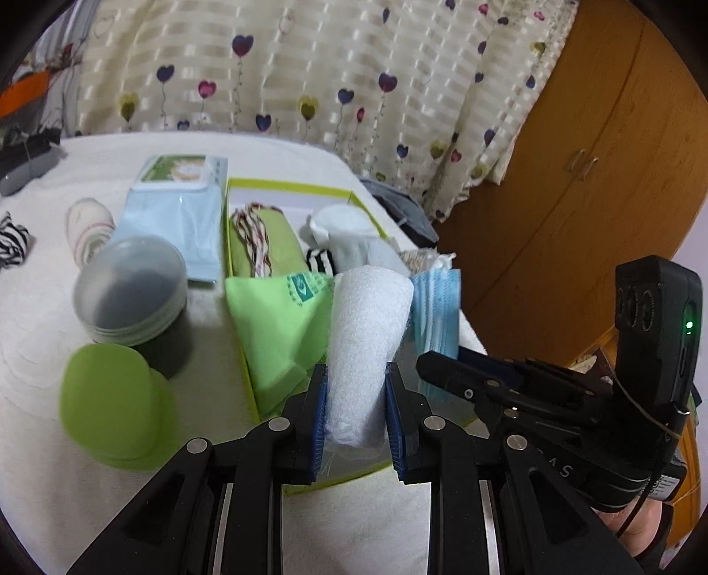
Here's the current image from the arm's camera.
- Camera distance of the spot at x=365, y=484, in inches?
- 5.4 in.
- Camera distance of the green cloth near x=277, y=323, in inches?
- 6.0 in.
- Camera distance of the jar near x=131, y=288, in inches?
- 4.0 in.
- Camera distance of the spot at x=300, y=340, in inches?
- 6.1 in.
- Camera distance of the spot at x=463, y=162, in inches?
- 31.7 in.
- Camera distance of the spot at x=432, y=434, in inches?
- 2.8 in.
